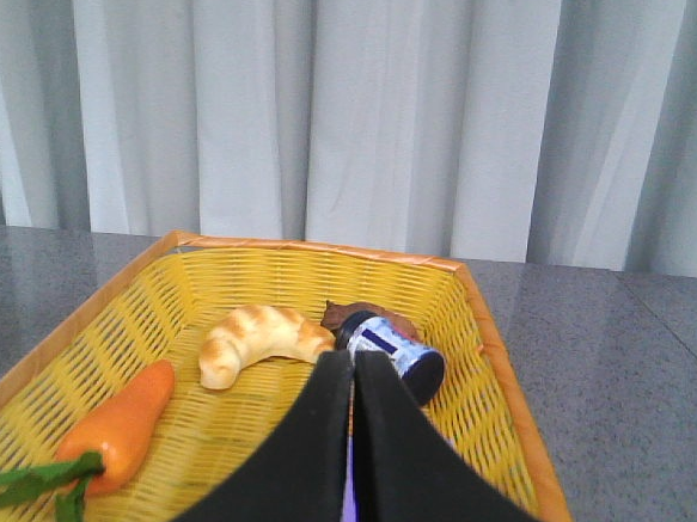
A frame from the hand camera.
Question: What depth does the camera see the spot at (649, 4) at, in cm? Leave out the unit.
Answer: 60.7

Question: Quick one: how much further out is the spot at (31, 93) than the spot at (256, 295), in cm? Leave out the unit.
Answer: 14.1

Question: What's the camera's distance to the spot at (132, 521), in cm? Leave out the unit.
Answer: 32.6

Question: how about the spot at (370, 173), is it farther than 100 cm from the camera
Answer: no

Question: Does the spot at (416, 180) lie beyond 51 cm of the camera?
Answer: yes

Question: The spot at (655, 247) — depth, in cm? Leave out the unit.
Answer: 75.6

Question: Measure the spot at (416, 180) to the spot at (370, 173), straight line. In cm, please. Leave out the unit.
Answer: 6.6

